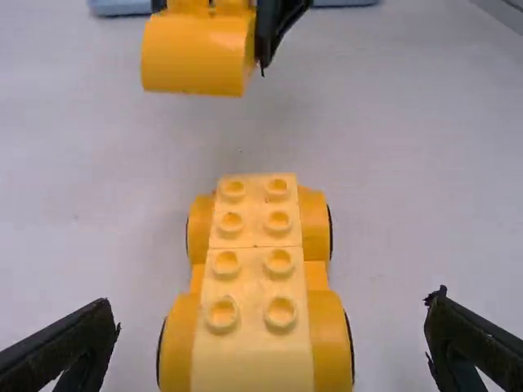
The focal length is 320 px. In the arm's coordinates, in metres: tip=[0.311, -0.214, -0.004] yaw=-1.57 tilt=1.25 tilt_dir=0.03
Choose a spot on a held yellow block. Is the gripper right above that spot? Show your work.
Held yellow block: at (197, 53)
Where the gripper would land: (270, 314)
Offset right in the image ~ -0.016 m
Offset up in the image ~ 0.055 m
Image right, in the arm's axes = (cos(yaw), sin(yaw)) = (cos(-1.57), sin(-1.57)) = (0.001, -1.000)
Image up, in the arm's axes = (-sin(yaw), cos(yaw)) = (1.000, 0.001)
Move = offset right * image right + offset up * image up = -0.016 * (0.001, -1.000) + 0.055 * (1.000, 0.001) = (0.055, 0.016) m
Target = tip + move = (0.311, -0.214) + (0.055, 0.016) = (0.366, -0.198) m
Distance to move = sqrt(0.055**2 + 0.016**2) = 0.057 m
Lined up (within 0.02 m)? 0.057 >= 0.02, so no
